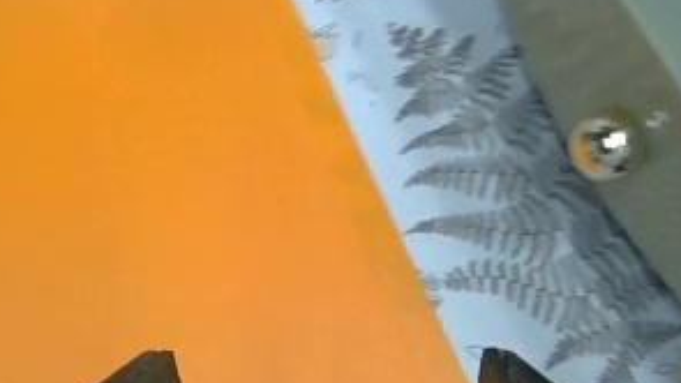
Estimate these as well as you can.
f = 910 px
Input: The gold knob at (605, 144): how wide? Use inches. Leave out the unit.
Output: 0.8
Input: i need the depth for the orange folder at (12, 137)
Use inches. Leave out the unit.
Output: 12.2
